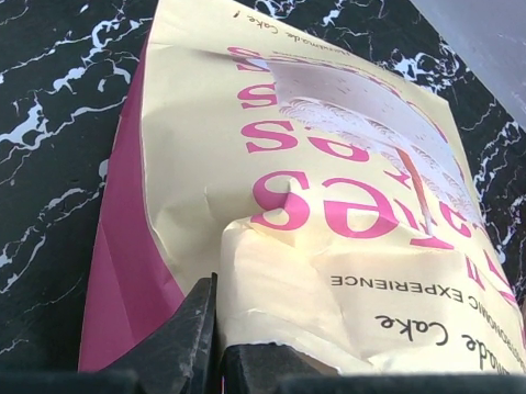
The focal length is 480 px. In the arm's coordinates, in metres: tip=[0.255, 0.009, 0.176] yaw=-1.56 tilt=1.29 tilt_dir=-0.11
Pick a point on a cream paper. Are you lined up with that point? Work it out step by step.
Cream paper: pixel (310, 192)
Where the gripper would land if lowered straight down: (219, 294)
Offset right in the picture ≈ 0.019 m
Offset up in the picture ≈ 0.027 m
Picture right, in the arm's axes = (cos(yaw), sin(yaw)) = (cos(-1.56), sin(-1.56)) = (0.011, -1.000)
Picture up, in the arm's axes = (-sin(yaw), cos(yaw)) = (1.000, 0.011)
Move = offset right × picture right + offset up × picture up = 0.019 × (0.011, -1.000) + 0.027 × (1.000, 0.011) = (0.027, -0.019) m
New position = tip + move = (0.255, 0.009) + (0.027, -0.019) = (0.282, -0.010) m
Distance to move = √(0.027² + (-0.019)²) = 0.033 m
Lined up (within 0.02 m)? 0.033 ≥ 0.02, so no
